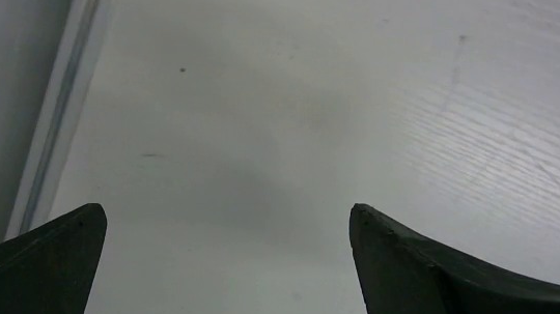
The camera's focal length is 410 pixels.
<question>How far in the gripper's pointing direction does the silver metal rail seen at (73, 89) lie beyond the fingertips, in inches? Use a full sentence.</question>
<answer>Depth-wise, along the approach, the silver metal rail seen at (73, 89) lies in front of the fingers by 4.9in.</answer>
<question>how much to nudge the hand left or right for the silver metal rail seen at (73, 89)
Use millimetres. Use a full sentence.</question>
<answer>The side offset from the fingertips to the silver metal rail seen at (73, 89) works out to 104mm to the left.</answer>
